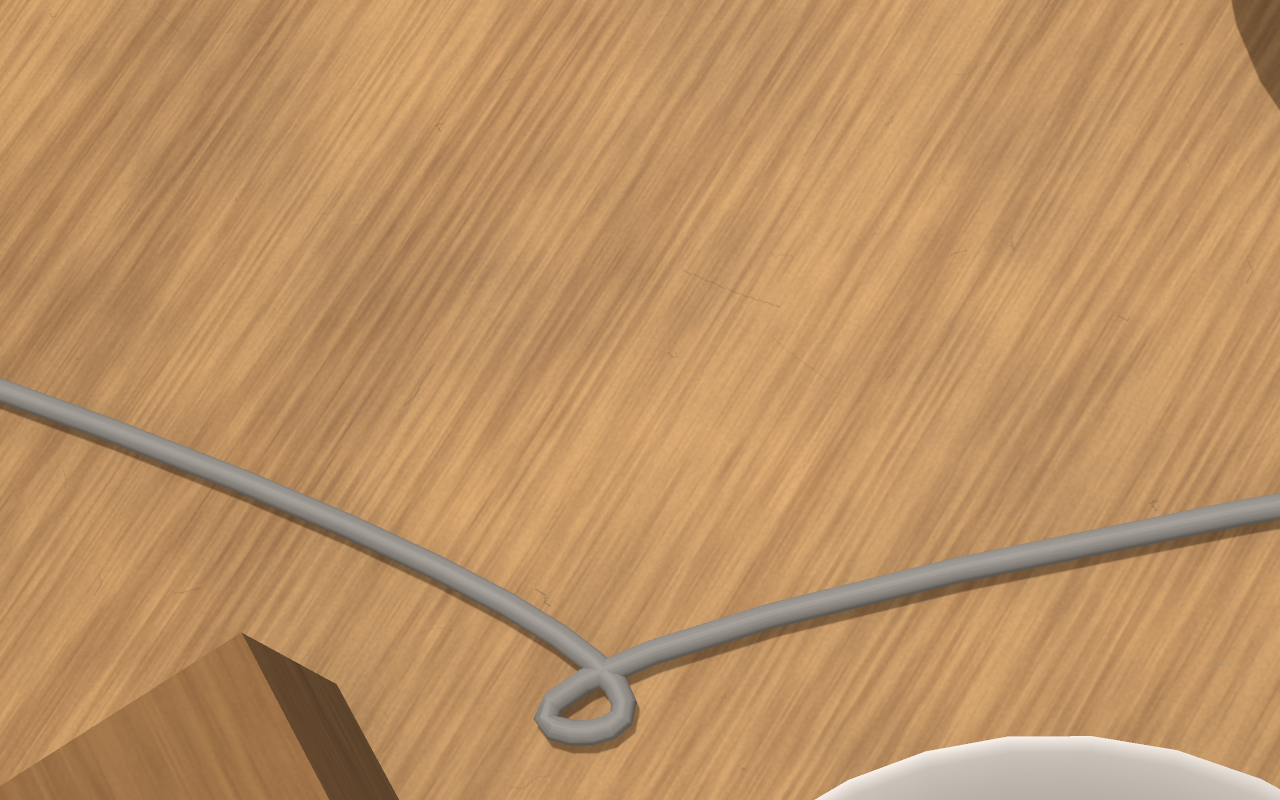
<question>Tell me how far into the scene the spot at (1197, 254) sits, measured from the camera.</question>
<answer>16.2 inches</answer>
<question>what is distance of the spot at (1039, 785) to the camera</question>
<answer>14.7 inches</answer>
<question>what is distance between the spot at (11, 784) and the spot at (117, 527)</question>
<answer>3.1 inches</answer>
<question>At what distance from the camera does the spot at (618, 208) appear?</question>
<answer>17.3 inches</answer>
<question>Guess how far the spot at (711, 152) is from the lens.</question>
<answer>17.2 inches</answer>
